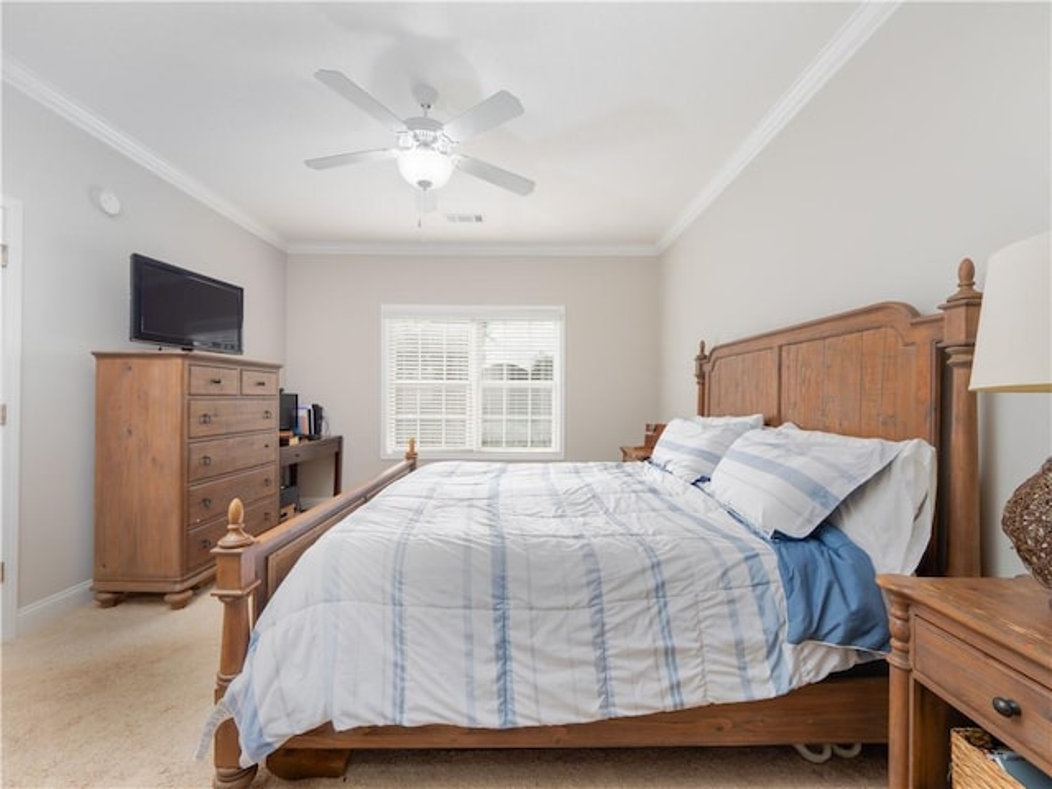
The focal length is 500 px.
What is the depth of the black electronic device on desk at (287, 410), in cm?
423.8
